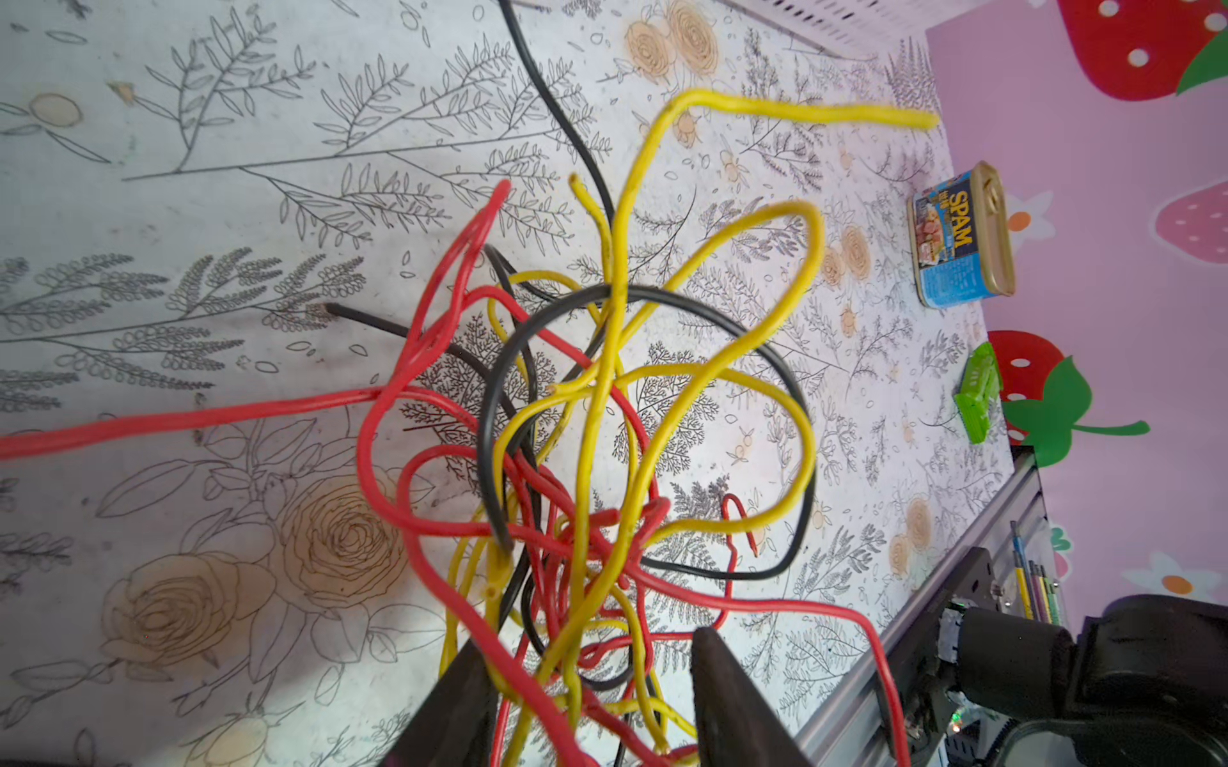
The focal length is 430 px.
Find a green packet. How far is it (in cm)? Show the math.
Pixel: (982, 381)
Edge pixels: (966, 430), (991, 345)
Size in pixels = √((991 - 966)² + (430 - 345)²) = 89 px
Actual size ≈ 8.8 cm
Depth = focal length × actual size / size in pixels = 430 × 8.8 / 89 = 42.5 cm
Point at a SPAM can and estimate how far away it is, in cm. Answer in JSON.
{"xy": [957, 214], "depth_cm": 34.6}
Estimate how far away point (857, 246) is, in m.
0.324
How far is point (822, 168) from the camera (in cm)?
30.6
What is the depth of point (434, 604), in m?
0.145
